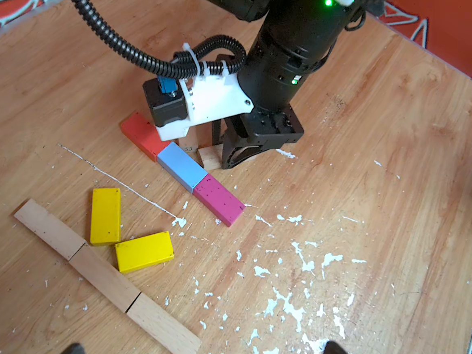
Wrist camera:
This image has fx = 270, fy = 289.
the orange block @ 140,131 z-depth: 345 millimeters
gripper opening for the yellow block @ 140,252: 29 millimeters
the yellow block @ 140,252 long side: 58 millimeters
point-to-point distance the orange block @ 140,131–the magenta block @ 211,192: 116 millimeters
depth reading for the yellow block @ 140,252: 288 millimeters
